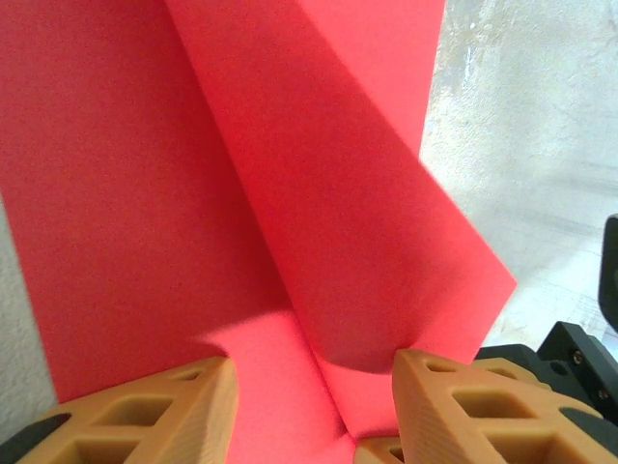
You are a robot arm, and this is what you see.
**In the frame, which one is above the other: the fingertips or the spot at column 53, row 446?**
the fingertips

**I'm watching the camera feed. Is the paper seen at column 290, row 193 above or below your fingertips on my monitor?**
above

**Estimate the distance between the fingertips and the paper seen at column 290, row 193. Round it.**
2 inches

